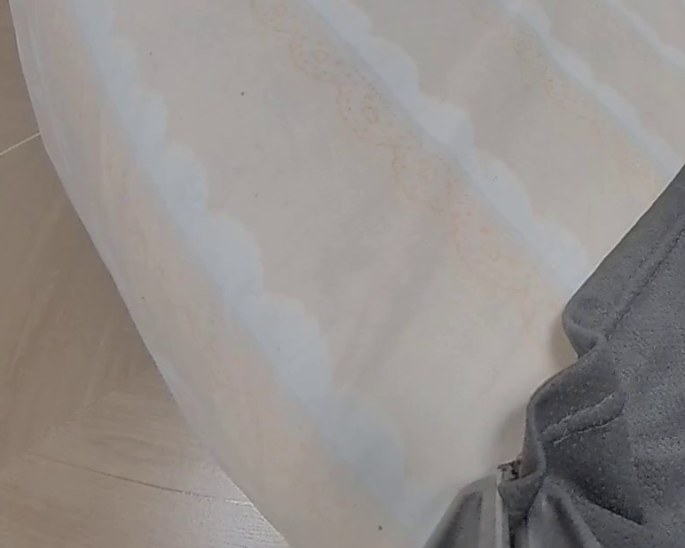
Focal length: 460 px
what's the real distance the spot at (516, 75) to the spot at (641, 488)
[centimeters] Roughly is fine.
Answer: 15
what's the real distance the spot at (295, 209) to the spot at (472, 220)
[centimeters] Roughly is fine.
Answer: 5
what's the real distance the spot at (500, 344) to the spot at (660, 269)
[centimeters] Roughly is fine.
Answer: 6
